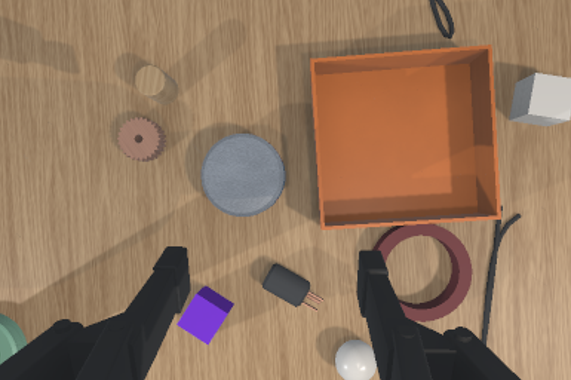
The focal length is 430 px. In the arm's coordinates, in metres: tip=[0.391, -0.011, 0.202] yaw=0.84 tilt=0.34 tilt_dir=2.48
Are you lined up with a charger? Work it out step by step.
Charger: pixel (289, 287)
Going straight down, the gripper lands at: (296, 218)
Gap right in the image: about -0.005 m
Gap up in the image: about -0.069 m
Image right, in the arm's axes = (cos(yaw), sin(yaw)) = (cos(0.84), sin(0.84)) = (0.667, 0.745)
Image up, in the arm's axes = (-sin(yaw), cos(yaw)) = (-0.745, 0.667)
Move = gap right * image right + gap up * image up = -0.005 * (0.667, 0.745) + (-0.069) * (-0.745, 0.667) = (0.048, -0.050) m
New position = tip + move = (0.391, -0.011) + (0.048, -0.050) = (0.439, -0.061) m
Length of the move = sqrt(0.048^2 + (-0.050)^2) = 0.069 m
Lined up (within 0.02 m)? 0.069 >= 0.02, so no
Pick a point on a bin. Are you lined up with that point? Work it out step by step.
Bin: pixel (405, 138)
Going straight down, the gripper lands at: (296, 218)
Gap right in the image: about 0.114 m
Gap up in the image: about 0.087 m
Image right, in the arm's axes = (cos(yaw), sin(yaw)) = (cos(0.84), sin(0.84)) = (0.667, 0.745)
Image up, in the arm's axes = (-sin(yaw), cos(yaw)) = (-0.745, 0.667)
Move = gap right * image right + gap up * image up = 0.114 * (0.667, 0.745) + 0.087 * (-0.745, 0.667) = (0.011, 0.143) m
New position = tip + move = (0.391, -0.011) + (0.011, 0.143) = (0.402, 0.132) m
Length of the move = sqrt(0.011^2 + 0.143^2) = 0.143 m
Lined up (within 0.02 m)? 0.143 >= 0.02, so no
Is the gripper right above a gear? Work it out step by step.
Gear: pixel (141, 140)
Going straight down, the gripper lands at: (296, 218)
Gap right in the image: about -0.171 m
Gap up in the image: about 0.083 m
Image right, in the arm's axes = (cos(yaw), sin(yaw)) = (cos(0.84), sin(0.84)) = (0.667, 0.745)
Image up, in the arm's axes = (-sin(yaw), cos(yaw)) = (-0.745, 0.667)
Move = gap right * image right + gap up * image up = -0.171 * (0.667, 0.745) + 0.083 * (-0.745, 0.667) = (-0.176, -0.072) m
New position = tip + move = (0.391, -0.011) + (-0.176, -0.072) = (0.215, -0.083) m
Length of the move = sqrt((-0.176)^2 + (-0.072)^2) = 0.190 m
Lined up (within 0.02 m)? 0.190 >= 0.02, so no
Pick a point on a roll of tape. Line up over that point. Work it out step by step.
Roll of tape: pixel (457, 270)
Going straight down, the gripper lands at: (296, 218)
Gap right in the image: about 0.167 m
Gap up in the image: about -0.049 m
Image right, in the arm's axes = (cos(yaw), sin(yaw)) = (cos(0.84), sin(0.84)) = (0.667, 0.745)
Image up, in the arm's axes = (-sin(yaw), cos(yaw)) = (-0.745, 0.667)
Move = gap right * image right + gap up * image up = 0.167 * (0.667, 0.745) + (-0.049) * (-0.745, 0.667) = (0.148, 0.092) m
New position = tip + move = (0.391, -0.011) + (0.148, 0.092) = (0.539, 0.081) m
Length of the move = sqrt(0.148^2 + 0.092^2) = 0.174 m
Already lined up (within 0.02 m)? 0.174 >= 0.02, so no
